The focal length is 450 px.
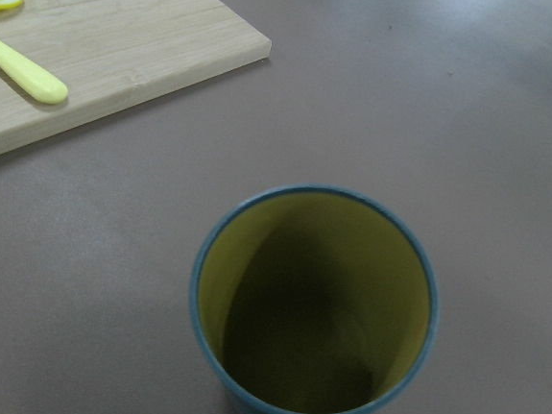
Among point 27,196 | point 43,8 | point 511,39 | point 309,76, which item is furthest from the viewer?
point 511,39

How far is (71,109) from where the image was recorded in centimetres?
29.4

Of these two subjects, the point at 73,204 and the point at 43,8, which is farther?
the point at 43,8

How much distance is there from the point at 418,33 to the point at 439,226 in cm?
31.5

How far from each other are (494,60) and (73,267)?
21.46 inches

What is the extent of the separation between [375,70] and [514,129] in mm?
158

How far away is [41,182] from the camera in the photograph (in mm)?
272

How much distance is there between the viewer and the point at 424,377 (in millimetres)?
255

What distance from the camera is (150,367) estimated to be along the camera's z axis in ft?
0.72

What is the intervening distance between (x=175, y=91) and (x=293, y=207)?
0.728ft

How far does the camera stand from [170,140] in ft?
1.06

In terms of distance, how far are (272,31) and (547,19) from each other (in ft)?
1.76

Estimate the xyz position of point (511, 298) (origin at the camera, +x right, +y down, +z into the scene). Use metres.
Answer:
(0.167, 0.065, 0.313)

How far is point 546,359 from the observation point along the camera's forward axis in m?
0.29

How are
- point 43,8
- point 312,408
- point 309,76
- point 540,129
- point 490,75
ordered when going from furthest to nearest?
point 490,75 > point 540,129 > point 309,76 > point 43,8 > point 312,408

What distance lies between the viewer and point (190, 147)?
324mm

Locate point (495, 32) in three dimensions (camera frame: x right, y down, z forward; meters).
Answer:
(0.310, -0.246, 0.625)

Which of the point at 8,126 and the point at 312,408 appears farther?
the point at 8,126

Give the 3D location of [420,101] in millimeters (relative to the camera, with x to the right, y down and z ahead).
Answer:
(145, -106, 449)

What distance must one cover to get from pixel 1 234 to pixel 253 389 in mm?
159

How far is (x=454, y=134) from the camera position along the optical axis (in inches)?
16.83

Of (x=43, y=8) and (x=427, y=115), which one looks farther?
(x=427, y=115)

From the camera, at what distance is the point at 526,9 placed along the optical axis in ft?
2.38
